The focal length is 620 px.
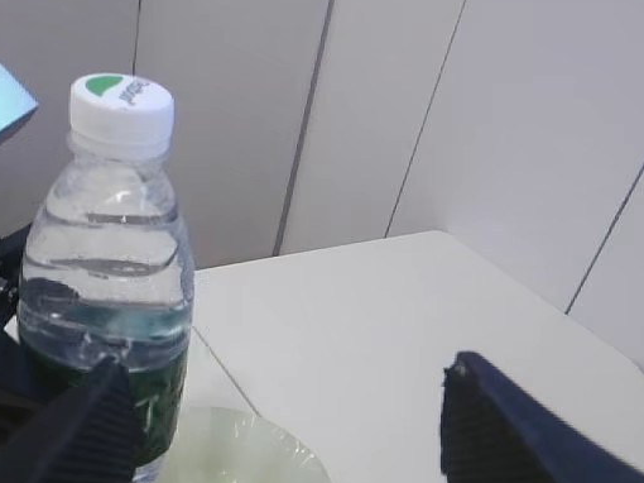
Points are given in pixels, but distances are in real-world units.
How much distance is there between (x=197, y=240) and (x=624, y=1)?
1.03 m

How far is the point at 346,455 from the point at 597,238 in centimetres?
57.1

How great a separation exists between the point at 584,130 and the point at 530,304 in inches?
11.48

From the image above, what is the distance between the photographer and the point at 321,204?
1553 millimetres

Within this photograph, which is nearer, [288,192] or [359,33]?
[359,33]

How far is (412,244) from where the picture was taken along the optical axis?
1161mm

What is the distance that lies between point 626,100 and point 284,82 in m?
0.75

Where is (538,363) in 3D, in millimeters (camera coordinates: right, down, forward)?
(311, 175, 912)

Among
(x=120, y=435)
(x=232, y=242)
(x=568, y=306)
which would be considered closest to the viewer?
(x=120, y=435)

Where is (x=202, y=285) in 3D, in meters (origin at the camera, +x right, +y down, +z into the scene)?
(-0.172, 0.063, 0.887)

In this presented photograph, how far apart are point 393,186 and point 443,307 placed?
0.42m

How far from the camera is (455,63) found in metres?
1.17

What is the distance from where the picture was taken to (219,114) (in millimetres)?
1386

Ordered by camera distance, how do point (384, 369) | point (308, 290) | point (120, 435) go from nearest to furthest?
point (120, 435)
point (384, 369)
point (308, 290)

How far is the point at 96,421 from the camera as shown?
93mm

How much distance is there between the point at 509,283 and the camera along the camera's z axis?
111.0cm

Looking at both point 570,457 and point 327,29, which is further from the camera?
point 327,29

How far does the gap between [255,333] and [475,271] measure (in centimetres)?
48.0

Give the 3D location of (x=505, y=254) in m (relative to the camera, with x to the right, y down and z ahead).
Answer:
(0.330, 0.024, 1.137)

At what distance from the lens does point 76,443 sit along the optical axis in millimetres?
86

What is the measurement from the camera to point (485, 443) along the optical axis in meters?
0.10

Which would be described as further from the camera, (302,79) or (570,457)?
(302,79)

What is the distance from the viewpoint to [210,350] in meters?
0.77
